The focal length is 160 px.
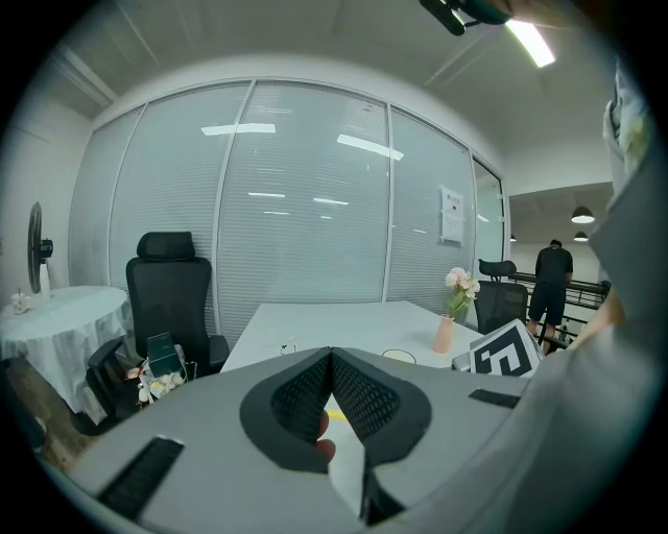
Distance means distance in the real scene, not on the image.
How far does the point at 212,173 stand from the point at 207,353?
1.083 metres

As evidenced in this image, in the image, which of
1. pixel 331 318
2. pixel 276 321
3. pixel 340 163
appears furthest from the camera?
pixel 340 163

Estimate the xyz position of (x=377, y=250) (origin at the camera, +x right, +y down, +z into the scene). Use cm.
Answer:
(28.5, -10.7, 103.1)

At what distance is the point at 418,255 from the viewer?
112.3 cm

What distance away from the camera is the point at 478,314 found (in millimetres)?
857

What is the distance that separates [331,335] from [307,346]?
12.1 cm

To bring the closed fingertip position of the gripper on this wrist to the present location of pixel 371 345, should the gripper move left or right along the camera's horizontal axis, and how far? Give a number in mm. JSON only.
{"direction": "right", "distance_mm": 122}

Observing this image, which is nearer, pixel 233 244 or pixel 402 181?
pixel 233 244

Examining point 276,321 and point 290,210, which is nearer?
point 276,321

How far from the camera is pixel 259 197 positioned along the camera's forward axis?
32.89 inches

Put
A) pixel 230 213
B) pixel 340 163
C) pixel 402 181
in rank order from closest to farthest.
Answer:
pixel 230 213
pixel 340 163
pixel 402 181

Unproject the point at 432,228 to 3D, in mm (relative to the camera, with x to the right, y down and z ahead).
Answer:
(791, -307, 1138)

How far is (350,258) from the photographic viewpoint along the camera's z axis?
99.3 centimetres

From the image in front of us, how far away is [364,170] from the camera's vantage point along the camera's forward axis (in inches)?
37.58

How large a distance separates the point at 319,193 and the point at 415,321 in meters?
0.911

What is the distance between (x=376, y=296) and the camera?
1.065 meters

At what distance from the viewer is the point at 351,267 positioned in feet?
3.285

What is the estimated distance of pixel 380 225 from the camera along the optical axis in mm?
1018

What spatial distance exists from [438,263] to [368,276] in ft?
2.216

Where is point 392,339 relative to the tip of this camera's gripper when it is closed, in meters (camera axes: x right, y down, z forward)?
(0.221, 0.233, 0.457)

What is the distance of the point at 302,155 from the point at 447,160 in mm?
1332

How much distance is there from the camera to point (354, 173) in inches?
37.09

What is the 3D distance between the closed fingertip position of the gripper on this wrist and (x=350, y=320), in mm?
660

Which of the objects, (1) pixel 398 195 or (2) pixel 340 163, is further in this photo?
(1) pixel 398 195

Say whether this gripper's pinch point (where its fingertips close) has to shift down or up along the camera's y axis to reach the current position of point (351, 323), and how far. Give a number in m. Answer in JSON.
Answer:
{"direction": "down", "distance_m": 0.210}

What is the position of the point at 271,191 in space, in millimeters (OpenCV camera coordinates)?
(-373, -449, 847)

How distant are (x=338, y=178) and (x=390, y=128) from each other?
0.667 m
